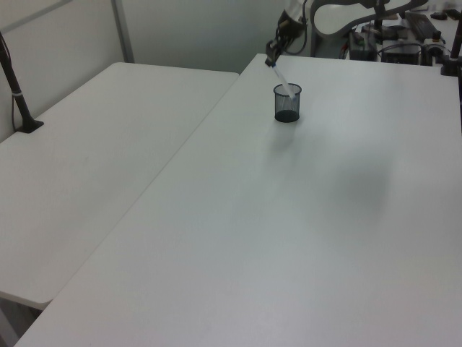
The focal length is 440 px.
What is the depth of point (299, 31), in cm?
115.4
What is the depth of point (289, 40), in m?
1.218
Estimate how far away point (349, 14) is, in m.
0.958
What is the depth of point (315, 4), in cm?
99.6
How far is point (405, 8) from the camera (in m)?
0.912
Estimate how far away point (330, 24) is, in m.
0.981
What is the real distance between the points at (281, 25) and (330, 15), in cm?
21.0
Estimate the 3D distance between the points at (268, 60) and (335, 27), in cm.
30.8
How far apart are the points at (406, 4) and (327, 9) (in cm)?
16.3
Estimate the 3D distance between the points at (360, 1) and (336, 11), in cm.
5.3
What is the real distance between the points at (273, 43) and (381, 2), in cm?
33.1
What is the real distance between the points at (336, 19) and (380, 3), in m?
0.098
